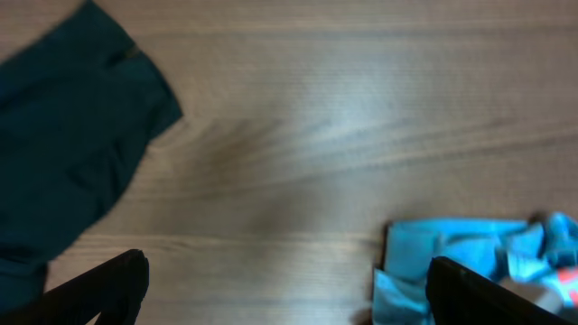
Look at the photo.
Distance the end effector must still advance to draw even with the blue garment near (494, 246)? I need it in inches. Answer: 6.0 in.
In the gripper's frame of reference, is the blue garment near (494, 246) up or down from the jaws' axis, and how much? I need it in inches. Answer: Down: 5.1 in.
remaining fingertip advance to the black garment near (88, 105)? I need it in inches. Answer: 8.1 in.
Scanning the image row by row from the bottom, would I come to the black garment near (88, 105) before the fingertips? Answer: No.
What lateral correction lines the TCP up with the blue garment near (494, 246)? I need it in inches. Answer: Right: 8.0 in.
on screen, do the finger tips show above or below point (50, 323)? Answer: Above.
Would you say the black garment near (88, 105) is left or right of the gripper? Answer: Left.
